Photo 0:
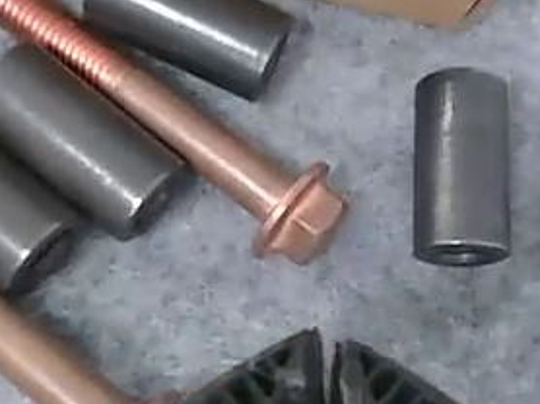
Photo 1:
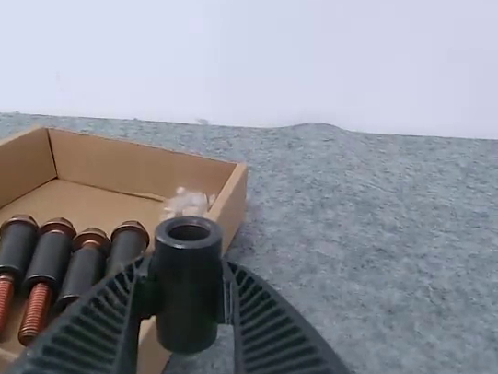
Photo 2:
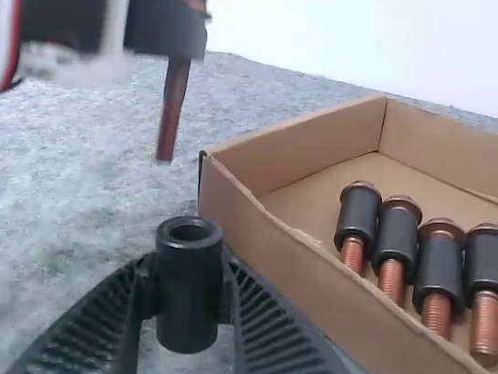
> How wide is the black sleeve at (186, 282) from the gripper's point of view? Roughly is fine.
17 mm.
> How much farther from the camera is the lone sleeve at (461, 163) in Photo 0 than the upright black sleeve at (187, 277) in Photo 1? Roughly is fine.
56 mm.
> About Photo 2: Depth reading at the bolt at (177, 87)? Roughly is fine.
175 mm.
